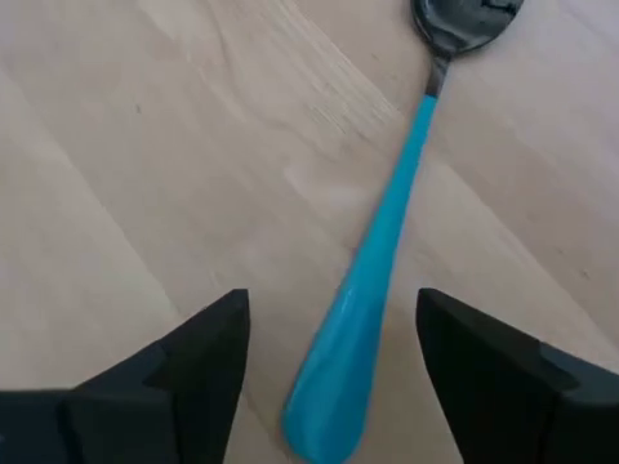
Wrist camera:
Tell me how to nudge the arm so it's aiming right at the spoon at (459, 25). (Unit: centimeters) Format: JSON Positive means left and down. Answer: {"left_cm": -4.8, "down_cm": -7.3}
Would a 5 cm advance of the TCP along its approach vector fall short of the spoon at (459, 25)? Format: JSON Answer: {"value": true}
